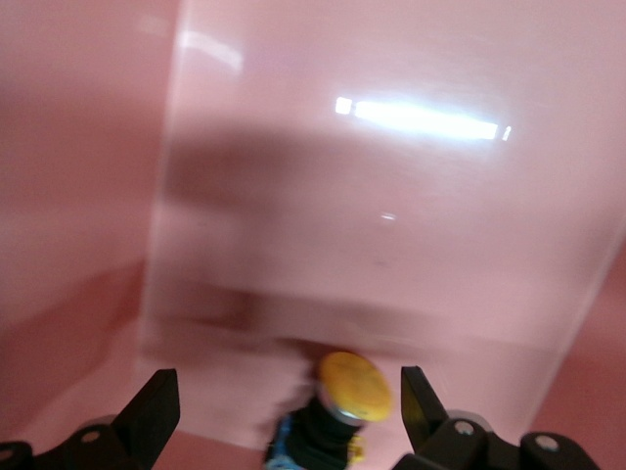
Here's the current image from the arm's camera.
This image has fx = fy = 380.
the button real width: 0.039 m
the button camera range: 0.181 m
